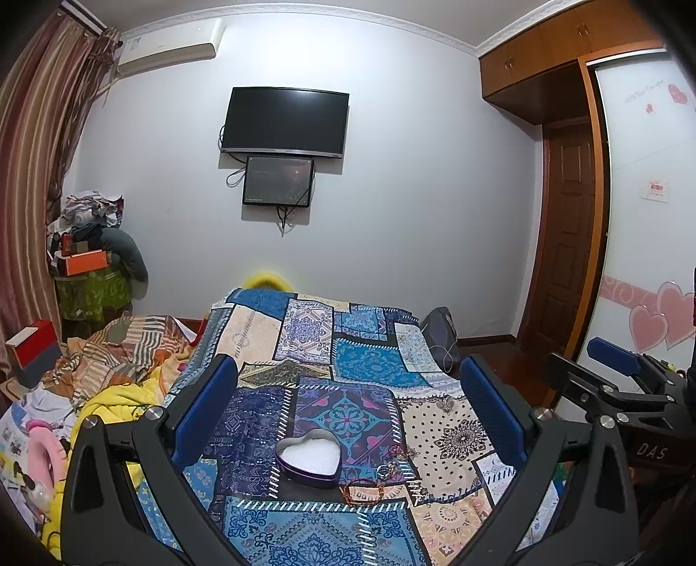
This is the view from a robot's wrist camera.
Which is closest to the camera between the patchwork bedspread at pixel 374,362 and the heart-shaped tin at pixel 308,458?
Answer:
heart-shaped tin
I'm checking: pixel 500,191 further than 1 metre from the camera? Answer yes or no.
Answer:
yes
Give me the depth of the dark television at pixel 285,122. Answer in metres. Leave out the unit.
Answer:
1.34
